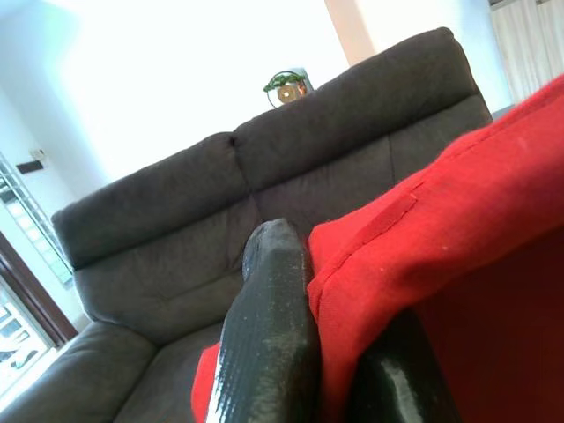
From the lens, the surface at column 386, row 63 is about 933 mm away.
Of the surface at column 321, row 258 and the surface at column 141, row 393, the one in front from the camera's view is the surface at column 321, row 258.
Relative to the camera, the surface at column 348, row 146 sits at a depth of 963 mm.
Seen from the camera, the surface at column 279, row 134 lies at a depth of 966 mm.
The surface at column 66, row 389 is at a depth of 871 mm.
